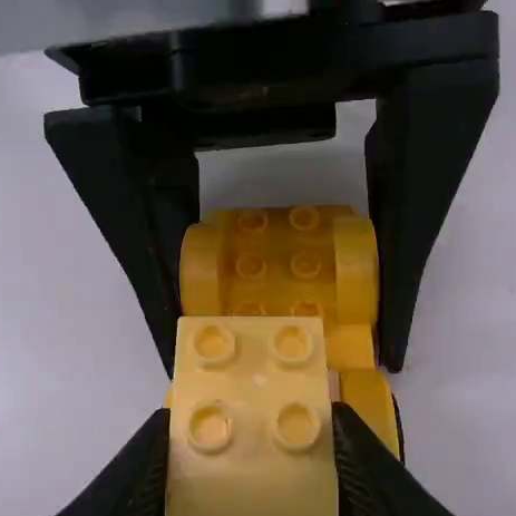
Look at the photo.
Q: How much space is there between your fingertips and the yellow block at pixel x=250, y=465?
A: 0.013 m
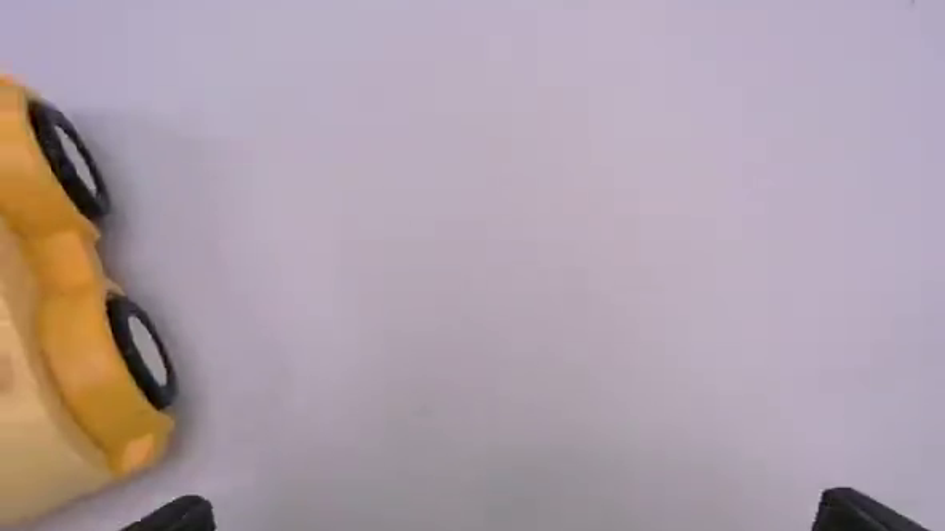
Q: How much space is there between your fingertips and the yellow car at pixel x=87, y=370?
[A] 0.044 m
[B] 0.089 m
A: [B] 0.089 m
